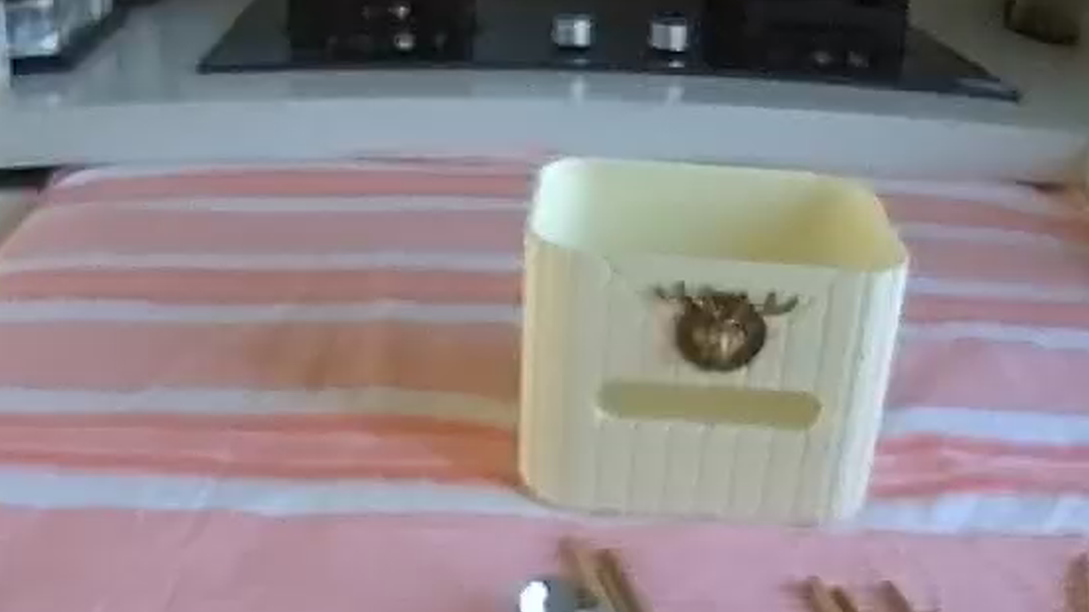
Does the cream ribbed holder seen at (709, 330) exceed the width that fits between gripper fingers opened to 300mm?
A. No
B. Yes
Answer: A. No
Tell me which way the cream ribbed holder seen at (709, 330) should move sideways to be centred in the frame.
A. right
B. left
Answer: B. left
